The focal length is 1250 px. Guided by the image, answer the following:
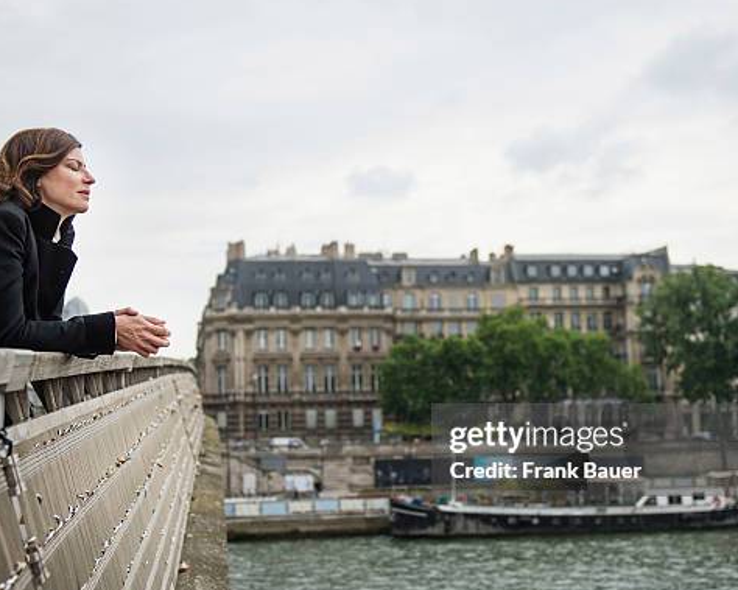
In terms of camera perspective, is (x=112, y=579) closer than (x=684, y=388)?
Yes

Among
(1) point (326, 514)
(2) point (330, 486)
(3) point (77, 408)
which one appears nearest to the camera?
(3) point (77, 408)

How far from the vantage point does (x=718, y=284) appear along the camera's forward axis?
240 ft

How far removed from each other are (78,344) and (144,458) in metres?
3.30

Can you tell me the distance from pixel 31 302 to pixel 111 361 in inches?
45.9

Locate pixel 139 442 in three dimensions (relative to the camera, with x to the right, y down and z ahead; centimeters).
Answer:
(-125, 81, 675)

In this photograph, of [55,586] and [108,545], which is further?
[108,545]

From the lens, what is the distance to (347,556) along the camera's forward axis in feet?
137

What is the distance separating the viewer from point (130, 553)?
492 cm

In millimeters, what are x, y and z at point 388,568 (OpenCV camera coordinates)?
(592, 8336, 37719)

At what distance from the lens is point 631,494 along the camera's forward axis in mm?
49949

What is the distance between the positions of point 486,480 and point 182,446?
129ft

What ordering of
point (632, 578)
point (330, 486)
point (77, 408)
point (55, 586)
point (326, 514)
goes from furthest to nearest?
point (330, 486) → point (326, 514) → point (632, 578) → point (77, 408) → point (55, 586)

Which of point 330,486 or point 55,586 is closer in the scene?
point 55,586

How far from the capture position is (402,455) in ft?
214

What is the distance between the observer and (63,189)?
3985 mm

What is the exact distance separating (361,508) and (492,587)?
18300 millimetres

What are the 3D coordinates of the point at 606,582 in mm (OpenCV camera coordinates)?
(6400, 7766, 33526)

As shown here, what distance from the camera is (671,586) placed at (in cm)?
3237

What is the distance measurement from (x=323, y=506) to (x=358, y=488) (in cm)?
1407

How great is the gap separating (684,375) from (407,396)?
16234mm

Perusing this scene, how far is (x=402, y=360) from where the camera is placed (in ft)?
247

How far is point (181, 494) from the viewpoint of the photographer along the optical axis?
10826 mm
